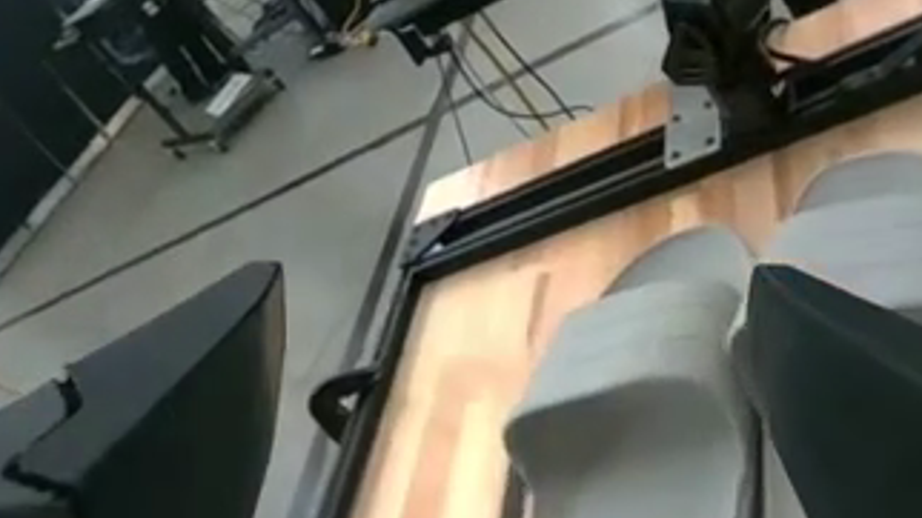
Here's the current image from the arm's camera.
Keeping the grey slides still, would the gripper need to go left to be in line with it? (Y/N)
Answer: N
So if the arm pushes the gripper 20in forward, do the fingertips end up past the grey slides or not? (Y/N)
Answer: Y
